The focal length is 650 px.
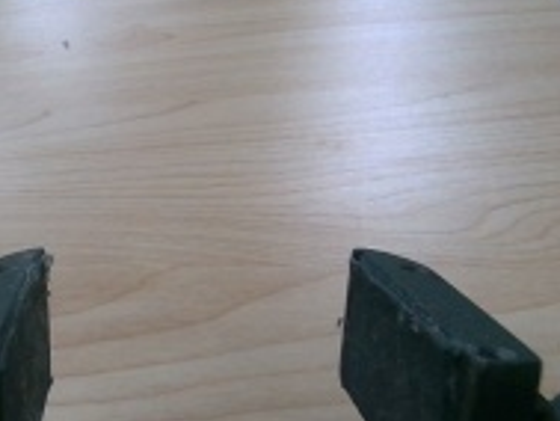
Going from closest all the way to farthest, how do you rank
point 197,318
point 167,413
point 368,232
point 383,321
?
point 383,321, point 167,413, point 197,318, point 368,232

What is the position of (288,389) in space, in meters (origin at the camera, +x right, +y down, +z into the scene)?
(0.002, 0.046, 0.166)

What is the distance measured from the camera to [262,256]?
20.2 centimetres

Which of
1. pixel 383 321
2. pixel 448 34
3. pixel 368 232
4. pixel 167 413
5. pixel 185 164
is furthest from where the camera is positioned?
pixel 448 34

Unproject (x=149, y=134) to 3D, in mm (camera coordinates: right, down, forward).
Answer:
(-52, -30, 254)

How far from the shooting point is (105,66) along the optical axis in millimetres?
298

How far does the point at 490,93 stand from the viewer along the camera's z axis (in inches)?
10.22

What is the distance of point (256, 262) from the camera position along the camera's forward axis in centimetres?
20.0

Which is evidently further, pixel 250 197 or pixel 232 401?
pixel 250 197

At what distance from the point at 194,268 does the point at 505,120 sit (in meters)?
0.12

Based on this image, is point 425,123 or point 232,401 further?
point 425,123

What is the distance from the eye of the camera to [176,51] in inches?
11.93

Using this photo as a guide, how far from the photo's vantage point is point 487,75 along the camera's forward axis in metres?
0.27

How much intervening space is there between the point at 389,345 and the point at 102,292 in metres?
0.12

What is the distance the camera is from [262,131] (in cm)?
25.0

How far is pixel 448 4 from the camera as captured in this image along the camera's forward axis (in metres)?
0.31

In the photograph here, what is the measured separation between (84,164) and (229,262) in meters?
0.08

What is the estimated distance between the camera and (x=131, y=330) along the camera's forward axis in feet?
0.59

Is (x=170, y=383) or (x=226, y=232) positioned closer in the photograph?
(x=170, y=383)

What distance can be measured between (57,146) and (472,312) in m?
0.20

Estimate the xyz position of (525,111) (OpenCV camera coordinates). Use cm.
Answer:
(8.3, -3.4, 25.0)

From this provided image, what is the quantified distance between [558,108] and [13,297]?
217mm

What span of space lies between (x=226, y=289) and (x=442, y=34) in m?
0.16
